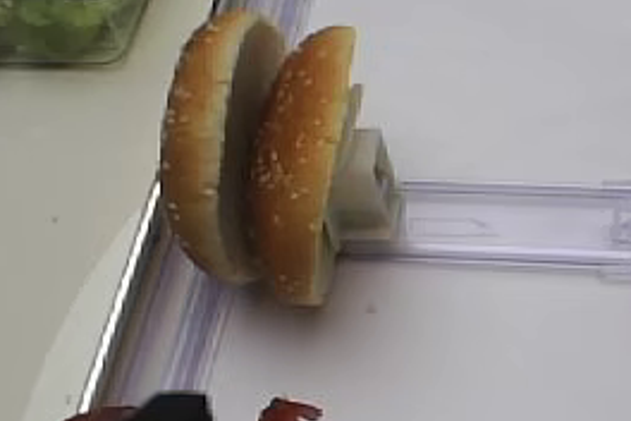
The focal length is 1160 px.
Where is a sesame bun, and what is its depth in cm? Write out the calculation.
Pixel: (230, 60)
Opposite edges: (203, 270), (231, 13)
Size in the image = sqrt((231 - 203)^2 + (270 - 13)^2) = 259 px
Real size: about 7.9 cm
Distance = focal length * real size / size in the image = 1160 * 7.9 / 259 = 35.4 cm
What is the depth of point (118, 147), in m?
0.45
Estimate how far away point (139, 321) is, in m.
0.40
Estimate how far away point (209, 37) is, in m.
0.35
